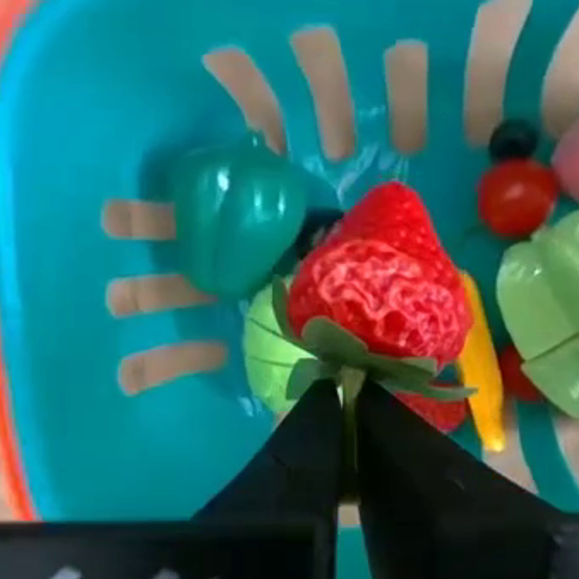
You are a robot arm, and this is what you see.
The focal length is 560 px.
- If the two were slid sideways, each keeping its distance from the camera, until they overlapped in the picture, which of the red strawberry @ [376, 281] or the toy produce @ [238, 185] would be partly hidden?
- The toy produce.
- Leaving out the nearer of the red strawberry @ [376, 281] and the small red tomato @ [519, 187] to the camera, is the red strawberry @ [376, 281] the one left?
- No.
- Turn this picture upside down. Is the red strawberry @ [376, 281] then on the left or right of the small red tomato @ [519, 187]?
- Right.
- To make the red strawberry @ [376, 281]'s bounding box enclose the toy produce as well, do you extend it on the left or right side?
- Left.
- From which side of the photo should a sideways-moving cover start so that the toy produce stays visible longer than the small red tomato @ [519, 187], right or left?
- Right.
